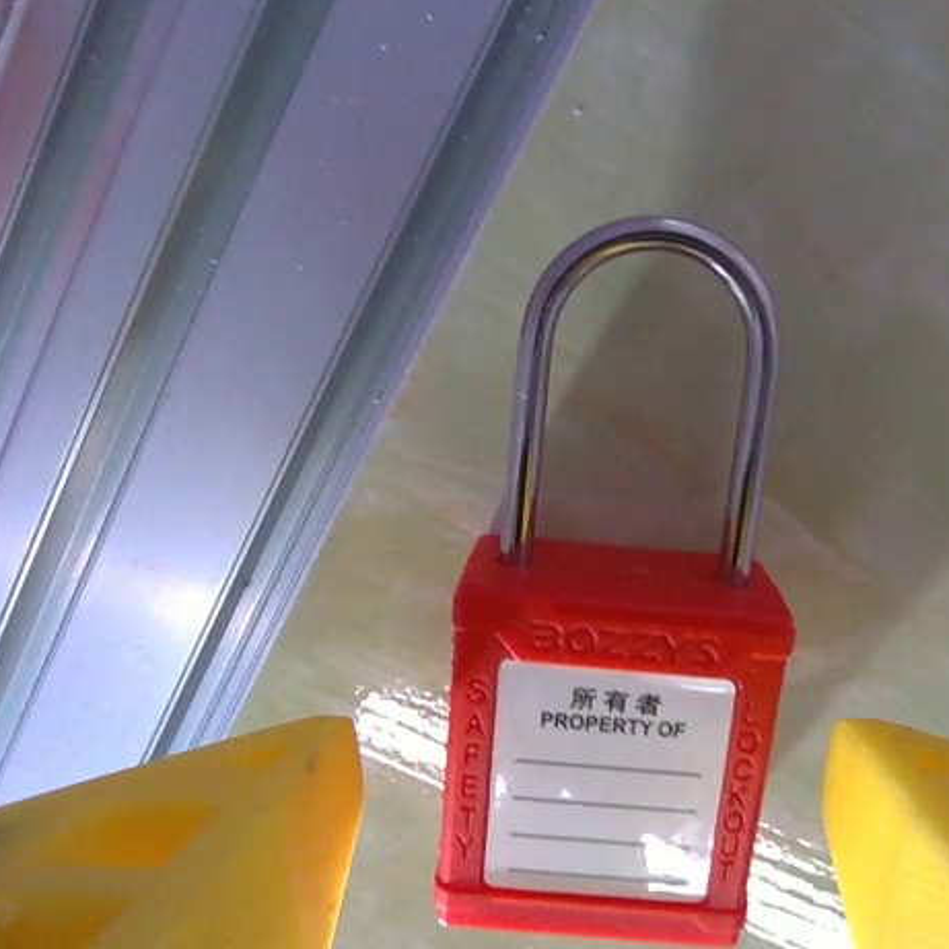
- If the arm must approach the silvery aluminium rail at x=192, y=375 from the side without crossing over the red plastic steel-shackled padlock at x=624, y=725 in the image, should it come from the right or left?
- Left
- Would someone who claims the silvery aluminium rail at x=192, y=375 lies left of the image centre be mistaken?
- No
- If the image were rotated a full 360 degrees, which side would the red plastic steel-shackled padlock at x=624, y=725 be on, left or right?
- Right
